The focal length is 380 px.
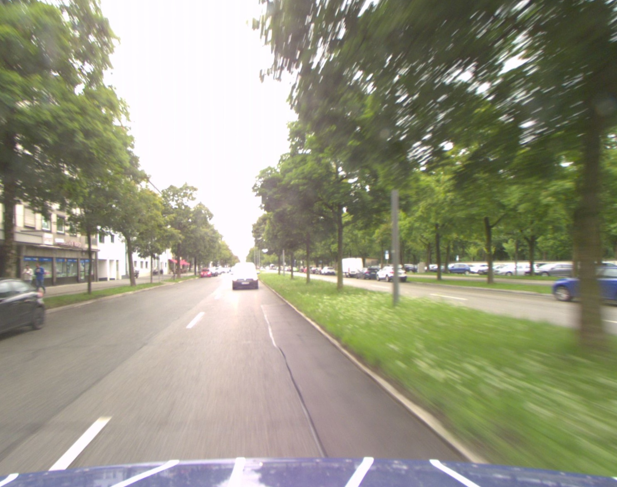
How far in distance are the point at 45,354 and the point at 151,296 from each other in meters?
15.4

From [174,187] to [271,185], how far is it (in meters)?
34.0

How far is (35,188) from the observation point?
13035 millimetres

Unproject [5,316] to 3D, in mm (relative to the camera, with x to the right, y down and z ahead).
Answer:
(-6871, 1643, 7401)

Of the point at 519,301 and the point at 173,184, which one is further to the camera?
the point at 173,184

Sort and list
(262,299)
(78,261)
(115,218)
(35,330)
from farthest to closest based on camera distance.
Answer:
(78,261) → (115,218) → (262,299) → (35,330)

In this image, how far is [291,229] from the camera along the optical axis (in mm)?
19233

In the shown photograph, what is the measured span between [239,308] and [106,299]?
891 centimetres

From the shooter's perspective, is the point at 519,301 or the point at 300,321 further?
the point at 519,301

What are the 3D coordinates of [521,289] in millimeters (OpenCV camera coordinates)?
(12574, 2922, 25761)

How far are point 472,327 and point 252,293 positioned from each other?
47.6ft

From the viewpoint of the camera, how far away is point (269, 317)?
11989mm

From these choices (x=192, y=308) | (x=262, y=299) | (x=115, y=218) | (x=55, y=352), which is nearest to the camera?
(x=55, y=352)

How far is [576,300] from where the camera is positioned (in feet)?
16.3

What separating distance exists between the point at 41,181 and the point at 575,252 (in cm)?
1699

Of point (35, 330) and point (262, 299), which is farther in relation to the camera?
point (262, 299)

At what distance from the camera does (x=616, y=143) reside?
2947 cm

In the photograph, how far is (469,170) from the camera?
275 inches

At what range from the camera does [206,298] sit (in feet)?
60.9

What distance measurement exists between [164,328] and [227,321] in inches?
76.6

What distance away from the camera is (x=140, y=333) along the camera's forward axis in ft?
29.3

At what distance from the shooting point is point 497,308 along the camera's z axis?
15.3 metres

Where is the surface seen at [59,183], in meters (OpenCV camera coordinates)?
(-10.45, -2.54, 14.44)
